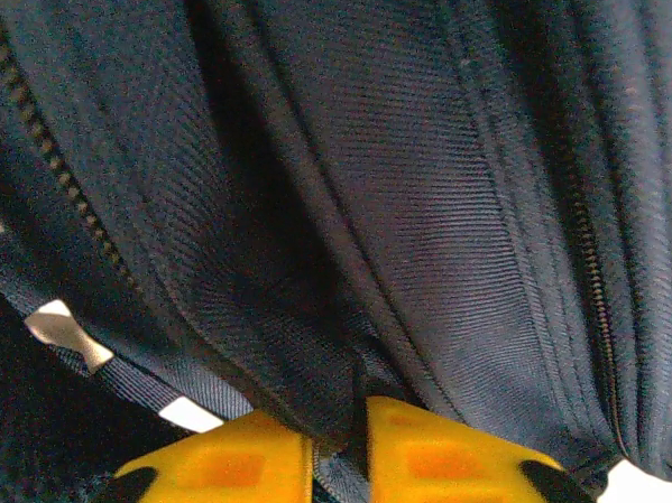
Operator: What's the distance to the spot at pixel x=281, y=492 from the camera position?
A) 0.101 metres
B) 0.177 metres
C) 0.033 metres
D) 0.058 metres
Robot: D
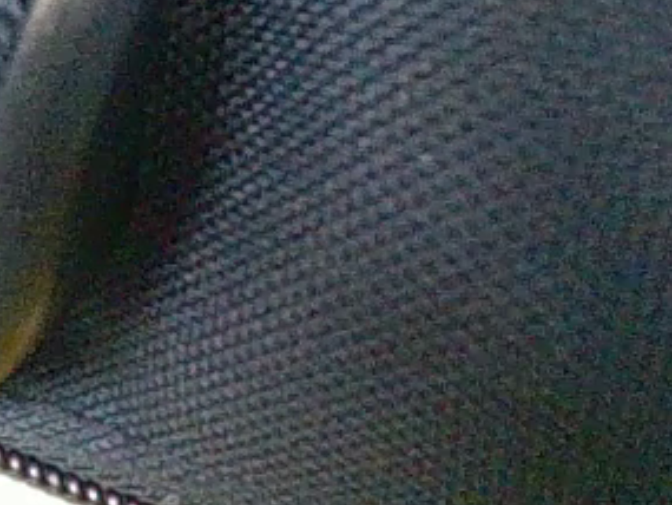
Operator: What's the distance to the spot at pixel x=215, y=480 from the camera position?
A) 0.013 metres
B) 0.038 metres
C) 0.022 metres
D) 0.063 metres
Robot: D
